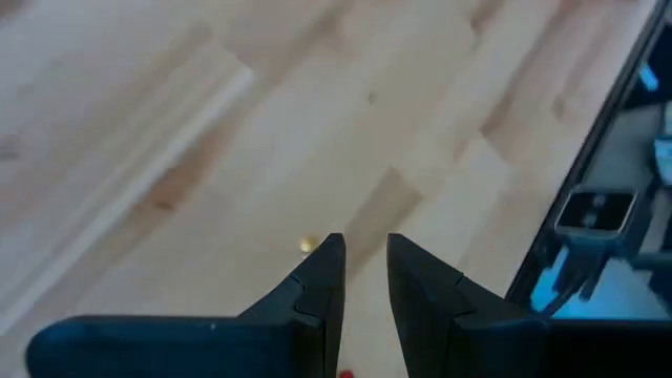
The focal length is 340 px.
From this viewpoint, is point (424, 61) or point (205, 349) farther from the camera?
point (424, 61)

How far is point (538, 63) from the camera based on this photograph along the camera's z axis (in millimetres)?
276

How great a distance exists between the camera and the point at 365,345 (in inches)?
8.08

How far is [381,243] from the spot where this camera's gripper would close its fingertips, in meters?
0.105

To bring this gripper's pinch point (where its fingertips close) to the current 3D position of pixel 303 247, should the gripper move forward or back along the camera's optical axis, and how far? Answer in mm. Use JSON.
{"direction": "forward", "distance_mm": 83}

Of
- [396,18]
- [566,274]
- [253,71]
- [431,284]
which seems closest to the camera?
[431,284]

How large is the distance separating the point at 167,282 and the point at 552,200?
0.284 m

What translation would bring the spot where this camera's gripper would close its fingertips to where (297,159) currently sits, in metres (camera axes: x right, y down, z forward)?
(-0.033, -0.038, 0.083)

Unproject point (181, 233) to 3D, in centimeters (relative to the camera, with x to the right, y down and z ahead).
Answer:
(-7.8, 2.1, 16.8)

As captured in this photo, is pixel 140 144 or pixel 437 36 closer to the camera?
pixel 140 144

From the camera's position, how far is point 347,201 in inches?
8.03

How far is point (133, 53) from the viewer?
0.162m

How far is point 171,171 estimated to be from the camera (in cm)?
16.7

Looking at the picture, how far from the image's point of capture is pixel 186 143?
170 mm

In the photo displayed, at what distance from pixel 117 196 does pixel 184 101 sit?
0.056 meters

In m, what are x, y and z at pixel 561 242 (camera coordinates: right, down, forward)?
(0.167, 0.038, 0.253)

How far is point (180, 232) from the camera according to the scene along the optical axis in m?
0.168

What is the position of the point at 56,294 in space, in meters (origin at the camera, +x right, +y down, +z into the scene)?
(-0.124, 0.045, 0.147)

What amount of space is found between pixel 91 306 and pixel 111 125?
8.3 centimetres

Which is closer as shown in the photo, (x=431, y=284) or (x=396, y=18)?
(x=431, y=284)

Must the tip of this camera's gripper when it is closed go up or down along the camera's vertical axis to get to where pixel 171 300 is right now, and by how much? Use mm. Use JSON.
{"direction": "down", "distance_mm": 34}

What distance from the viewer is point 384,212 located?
0.214 m

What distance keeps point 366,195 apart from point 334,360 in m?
0.146

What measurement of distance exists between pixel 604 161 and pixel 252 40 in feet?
1.040

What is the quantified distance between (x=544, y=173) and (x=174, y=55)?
275mm

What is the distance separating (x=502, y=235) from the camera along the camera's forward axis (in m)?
0.253

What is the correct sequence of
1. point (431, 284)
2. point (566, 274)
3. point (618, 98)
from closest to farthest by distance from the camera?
point (431, 284), point (566, 274), point (618, 98)
